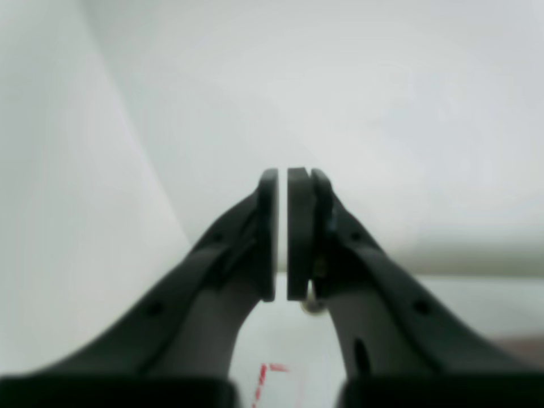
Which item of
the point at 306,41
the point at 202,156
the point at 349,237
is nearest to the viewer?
the point at 349,237

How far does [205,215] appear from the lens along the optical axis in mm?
706

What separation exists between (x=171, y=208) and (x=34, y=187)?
0.27 m

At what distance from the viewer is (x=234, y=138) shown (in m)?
0.56

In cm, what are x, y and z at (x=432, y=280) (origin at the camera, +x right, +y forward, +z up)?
(33.8, 62.6, -16.1)

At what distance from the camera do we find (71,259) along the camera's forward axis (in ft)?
1.77

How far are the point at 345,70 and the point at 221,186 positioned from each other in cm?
33.1

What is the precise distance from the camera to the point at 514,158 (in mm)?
448

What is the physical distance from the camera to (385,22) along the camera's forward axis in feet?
1.30

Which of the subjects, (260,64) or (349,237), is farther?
(260,64)

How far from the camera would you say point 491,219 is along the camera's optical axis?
517mm

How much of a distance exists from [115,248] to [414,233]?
57.7 cm

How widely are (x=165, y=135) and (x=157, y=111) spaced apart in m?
0.05

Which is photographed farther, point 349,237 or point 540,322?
point 540,322

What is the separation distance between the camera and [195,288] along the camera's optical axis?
0.07m

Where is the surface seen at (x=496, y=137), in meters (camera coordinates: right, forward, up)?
(0.336, 0.439, 0.100)

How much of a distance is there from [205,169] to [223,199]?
0.07m

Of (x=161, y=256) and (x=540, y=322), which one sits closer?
(x=540, y=322)

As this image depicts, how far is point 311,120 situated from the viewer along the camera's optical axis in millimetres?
504

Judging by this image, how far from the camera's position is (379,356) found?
2.63 inches

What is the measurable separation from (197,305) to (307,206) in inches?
1.77

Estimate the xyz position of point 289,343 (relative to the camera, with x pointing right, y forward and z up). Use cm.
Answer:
(3.6, 60.0, -27.3)

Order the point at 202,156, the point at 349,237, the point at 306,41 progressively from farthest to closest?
1. the point at 202,156
2. the point at 306,41
3. the point at 349,237
